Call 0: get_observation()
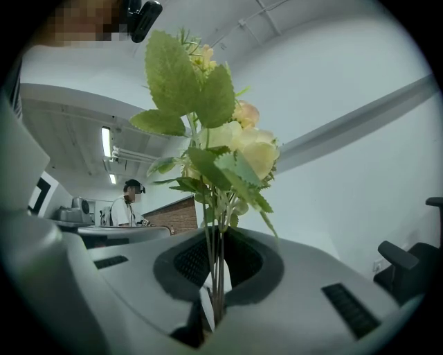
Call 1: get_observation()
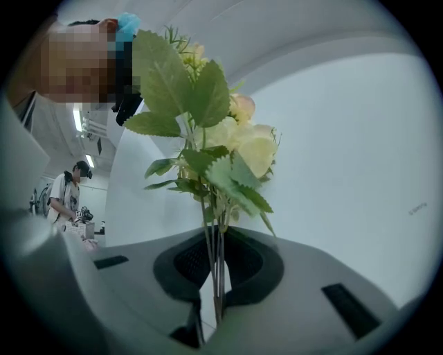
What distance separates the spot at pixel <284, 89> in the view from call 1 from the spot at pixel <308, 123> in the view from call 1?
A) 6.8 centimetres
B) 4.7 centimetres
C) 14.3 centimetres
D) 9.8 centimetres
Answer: D)
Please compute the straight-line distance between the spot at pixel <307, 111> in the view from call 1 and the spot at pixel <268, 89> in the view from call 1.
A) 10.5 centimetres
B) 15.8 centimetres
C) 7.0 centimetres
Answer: A)
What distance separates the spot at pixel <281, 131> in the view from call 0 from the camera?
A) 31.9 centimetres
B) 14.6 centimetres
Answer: A)
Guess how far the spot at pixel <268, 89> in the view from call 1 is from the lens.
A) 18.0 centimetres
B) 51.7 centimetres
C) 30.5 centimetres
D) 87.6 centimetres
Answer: A)
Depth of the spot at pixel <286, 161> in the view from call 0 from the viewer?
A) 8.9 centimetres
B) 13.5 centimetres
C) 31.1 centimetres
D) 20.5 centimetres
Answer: C)
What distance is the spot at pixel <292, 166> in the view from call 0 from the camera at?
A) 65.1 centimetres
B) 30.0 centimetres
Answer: B)
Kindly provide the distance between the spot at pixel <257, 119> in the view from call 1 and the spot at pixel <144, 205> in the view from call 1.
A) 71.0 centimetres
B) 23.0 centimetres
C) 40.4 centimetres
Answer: C)
